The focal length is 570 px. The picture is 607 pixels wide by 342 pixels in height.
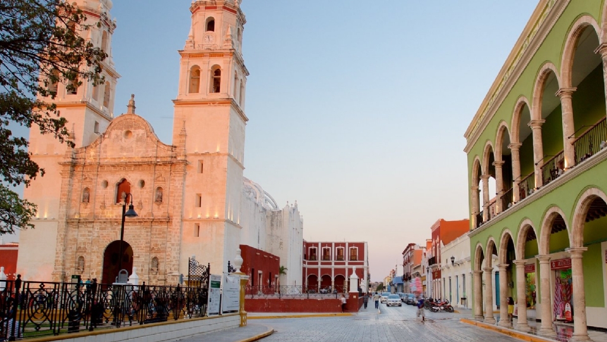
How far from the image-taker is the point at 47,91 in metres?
10.7

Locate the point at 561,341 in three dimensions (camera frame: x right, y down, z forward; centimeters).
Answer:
(628, 413, 1335)

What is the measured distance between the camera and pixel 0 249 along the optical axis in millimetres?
45916

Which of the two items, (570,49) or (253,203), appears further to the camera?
(253,203)

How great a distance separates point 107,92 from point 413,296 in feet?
146

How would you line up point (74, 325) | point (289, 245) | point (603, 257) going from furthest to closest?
point (289, 245) → point (603, 257) → point (74, 325)

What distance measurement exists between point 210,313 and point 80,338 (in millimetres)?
8992

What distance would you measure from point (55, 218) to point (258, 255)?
15.4m

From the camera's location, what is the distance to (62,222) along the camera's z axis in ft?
131

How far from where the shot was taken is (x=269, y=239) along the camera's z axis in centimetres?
6242

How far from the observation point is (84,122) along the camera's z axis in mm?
41663

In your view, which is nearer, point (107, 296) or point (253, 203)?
point (107, 296)

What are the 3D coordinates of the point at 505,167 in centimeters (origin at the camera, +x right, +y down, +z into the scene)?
(924, -15, 2527)

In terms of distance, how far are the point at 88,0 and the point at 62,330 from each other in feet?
123

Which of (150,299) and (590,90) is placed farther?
(590,90)

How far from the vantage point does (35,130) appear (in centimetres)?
4180

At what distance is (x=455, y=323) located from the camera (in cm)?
2289

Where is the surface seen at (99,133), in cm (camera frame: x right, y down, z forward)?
(-1515, -283, 4436)

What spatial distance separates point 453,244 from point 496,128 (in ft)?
80.1

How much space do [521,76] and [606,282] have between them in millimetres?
6655

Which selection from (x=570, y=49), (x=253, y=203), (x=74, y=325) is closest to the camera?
(x=74, y=325)

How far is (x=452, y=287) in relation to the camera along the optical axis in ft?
152

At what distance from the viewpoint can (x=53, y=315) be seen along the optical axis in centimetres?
973
